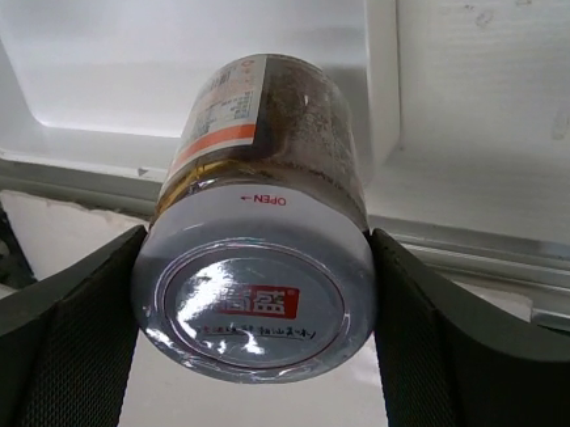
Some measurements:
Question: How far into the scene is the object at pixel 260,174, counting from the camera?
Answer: 12.1 cm

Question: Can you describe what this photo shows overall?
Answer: A clear jar with dark brown contents and a pale lid is held between two black gripper fingers. The lid has a red label and the jar's side has a white label with an orange band. Behind it are mostly white surfaces, including one with a raised edge like a tray or box.

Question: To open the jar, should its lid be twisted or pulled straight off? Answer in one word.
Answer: Twisted

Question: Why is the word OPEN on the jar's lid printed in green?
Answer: It isn't green; it's red.

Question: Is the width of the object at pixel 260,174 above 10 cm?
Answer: No

